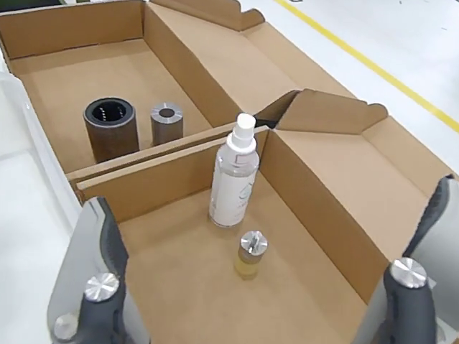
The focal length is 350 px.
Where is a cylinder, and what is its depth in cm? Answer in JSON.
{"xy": [110, 118], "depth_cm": 38.2}
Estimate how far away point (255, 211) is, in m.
0.401
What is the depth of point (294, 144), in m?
0.394
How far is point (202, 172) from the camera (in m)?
0.382
